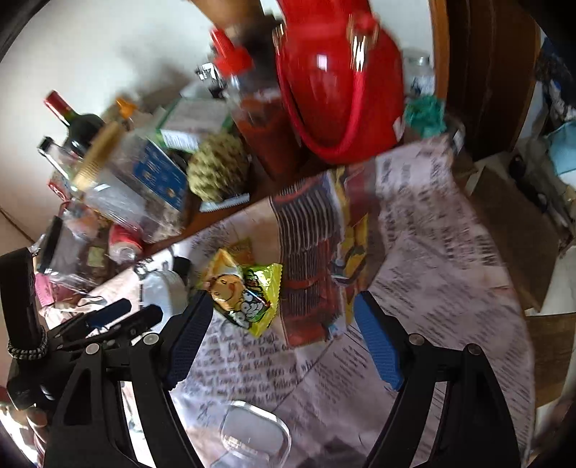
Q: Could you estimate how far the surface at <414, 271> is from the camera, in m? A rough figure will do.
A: 0.15
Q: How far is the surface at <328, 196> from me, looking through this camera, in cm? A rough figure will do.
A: 20
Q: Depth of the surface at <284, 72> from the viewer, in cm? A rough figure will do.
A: 14
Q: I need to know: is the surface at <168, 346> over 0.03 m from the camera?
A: yes
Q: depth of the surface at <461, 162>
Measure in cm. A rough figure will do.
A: 42
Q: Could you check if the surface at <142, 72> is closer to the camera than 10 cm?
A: no
